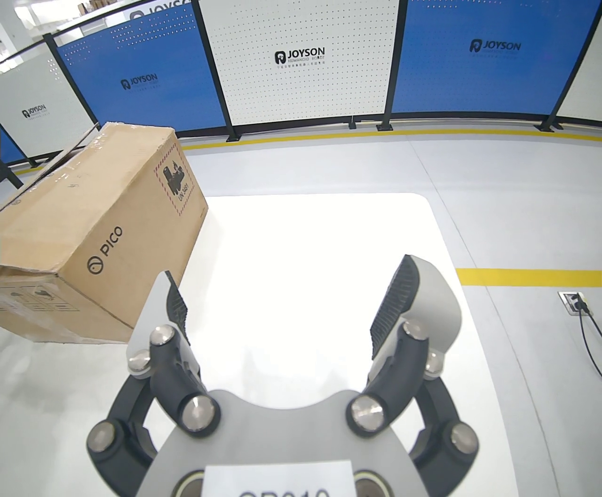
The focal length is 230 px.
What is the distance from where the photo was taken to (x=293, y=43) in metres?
1.70

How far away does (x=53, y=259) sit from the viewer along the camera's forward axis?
0.20m

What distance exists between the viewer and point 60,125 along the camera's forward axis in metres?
2.29

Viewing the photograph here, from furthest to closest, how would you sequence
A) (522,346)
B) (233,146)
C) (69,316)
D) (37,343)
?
(233,146)
(522,346)
(37,343)
(69,316)

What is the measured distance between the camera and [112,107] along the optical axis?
216.1cm

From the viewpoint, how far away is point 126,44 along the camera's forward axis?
175.5 cm

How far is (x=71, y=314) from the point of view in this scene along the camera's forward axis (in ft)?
0.83

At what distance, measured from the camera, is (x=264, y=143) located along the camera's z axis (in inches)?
83.64

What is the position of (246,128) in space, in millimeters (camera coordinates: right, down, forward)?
(-439, -1304, 2271)

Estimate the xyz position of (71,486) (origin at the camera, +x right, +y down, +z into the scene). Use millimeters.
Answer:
(-233, 244, 224)

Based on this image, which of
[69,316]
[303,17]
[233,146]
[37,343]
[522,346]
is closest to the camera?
[69,316]

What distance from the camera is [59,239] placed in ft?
0.70

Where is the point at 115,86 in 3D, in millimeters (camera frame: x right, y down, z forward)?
(-1641, -1628, 2016)

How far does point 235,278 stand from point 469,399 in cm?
32.8

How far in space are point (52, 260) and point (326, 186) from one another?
5.029 feet

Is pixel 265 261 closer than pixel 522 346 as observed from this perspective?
Yes

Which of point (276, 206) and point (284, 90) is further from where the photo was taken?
point (284, 90)

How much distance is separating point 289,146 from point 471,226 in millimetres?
1549

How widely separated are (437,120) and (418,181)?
113.1cm

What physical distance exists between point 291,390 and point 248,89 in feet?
8.00

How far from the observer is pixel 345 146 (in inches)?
75.50

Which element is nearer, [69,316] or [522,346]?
[69,316]

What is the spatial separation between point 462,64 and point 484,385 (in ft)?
8.36
